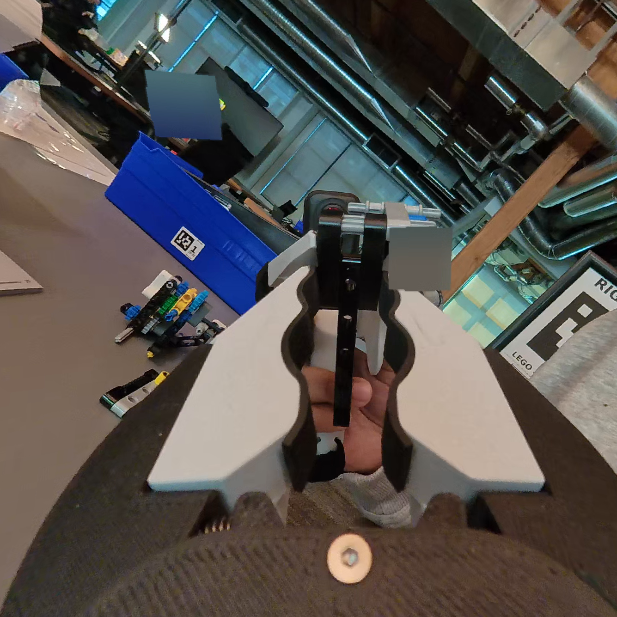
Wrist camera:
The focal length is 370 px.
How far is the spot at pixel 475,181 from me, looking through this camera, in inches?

approx. 177.8 inches

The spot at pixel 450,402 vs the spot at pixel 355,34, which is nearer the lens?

the spot at pixel 450,402

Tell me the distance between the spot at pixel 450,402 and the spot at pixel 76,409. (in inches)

approx. 8.5 inches

